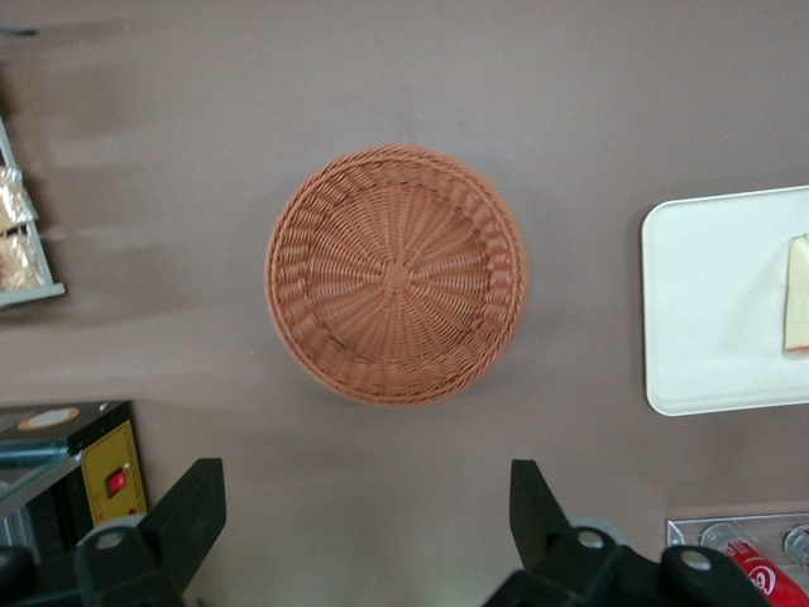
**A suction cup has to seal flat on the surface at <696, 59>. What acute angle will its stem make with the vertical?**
Approx. 0 deg

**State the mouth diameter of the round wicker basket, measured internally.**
Approx. 0.275 m

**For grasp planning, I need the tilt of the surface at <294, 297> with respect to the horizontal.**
Approx. 56 deg

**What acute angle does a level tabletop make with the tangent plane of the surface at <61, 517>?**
Approx. 23 deg

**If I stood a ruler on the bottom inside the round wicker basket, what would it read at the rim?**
Approx. 0.050 m

